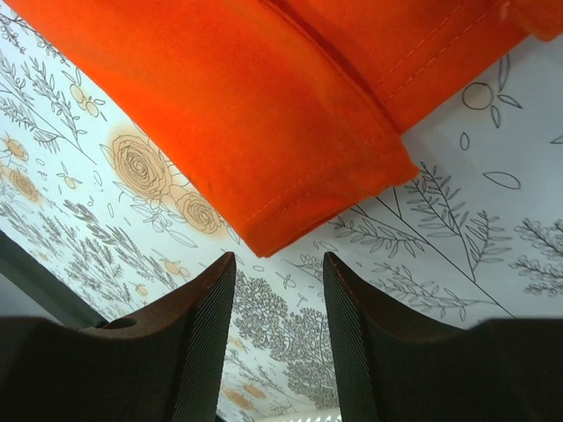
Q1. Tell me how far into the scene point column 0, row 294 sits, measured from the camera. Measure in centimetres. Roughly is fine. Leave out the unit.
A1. 48

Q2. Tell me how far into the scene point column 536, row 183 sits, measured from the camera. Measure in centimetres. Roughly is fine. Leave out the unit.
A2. 11

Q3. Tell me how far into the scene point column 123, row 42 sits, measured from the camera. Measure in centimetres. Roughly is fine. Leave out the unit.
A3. 13

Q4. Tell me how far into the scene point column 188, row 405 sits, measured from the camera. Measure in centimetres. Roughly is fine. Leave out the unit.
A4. 8

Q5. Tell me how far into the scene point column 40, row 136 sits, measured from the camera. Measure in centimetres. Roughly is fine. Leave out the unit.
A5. 22

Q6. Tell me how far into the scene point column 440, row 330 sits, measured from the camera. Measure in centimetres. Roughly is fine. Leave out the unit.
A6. 7

